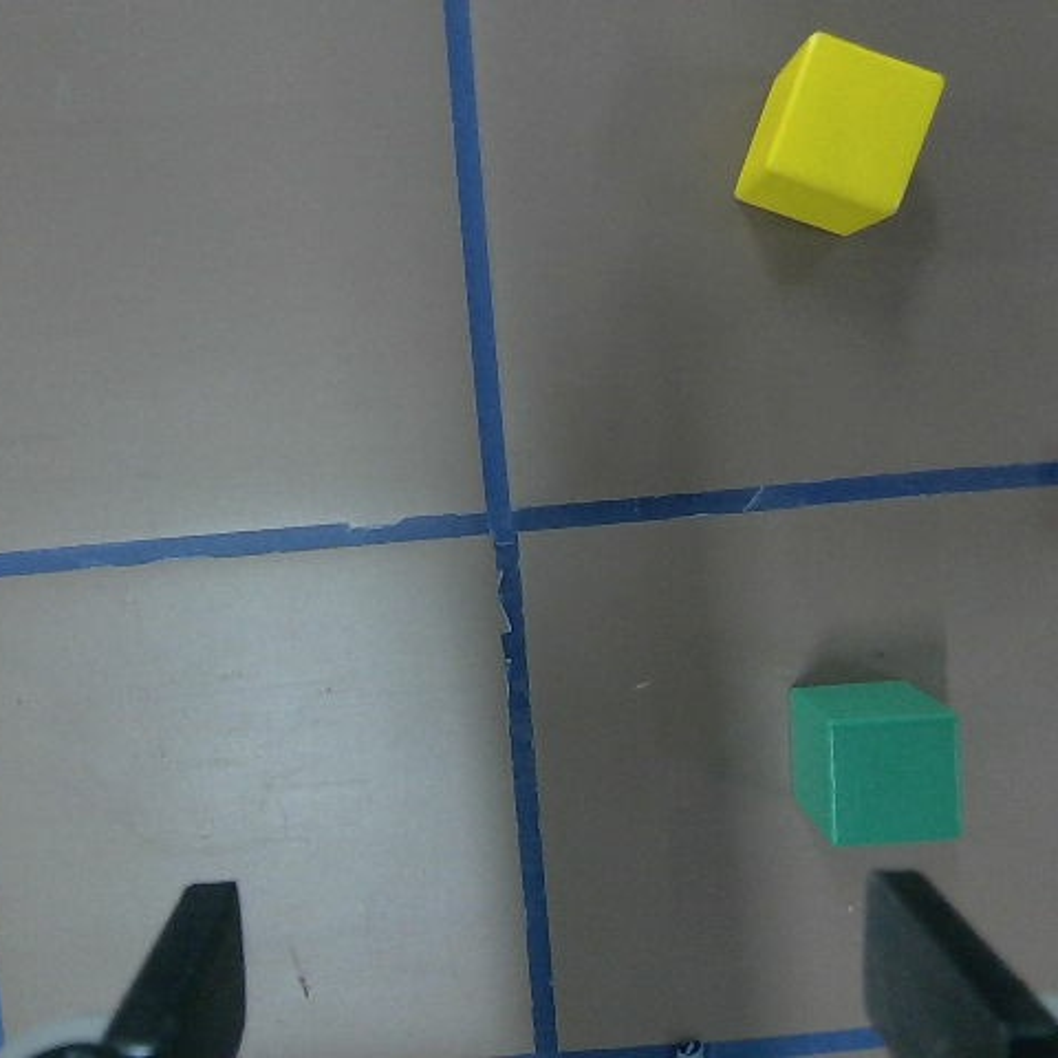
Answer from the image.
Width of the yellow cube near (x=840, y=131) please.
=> approx. 0.06m
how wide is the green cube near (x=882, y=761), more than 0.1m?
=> no
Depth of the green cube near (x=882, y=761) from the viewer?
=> approx. 0.38m
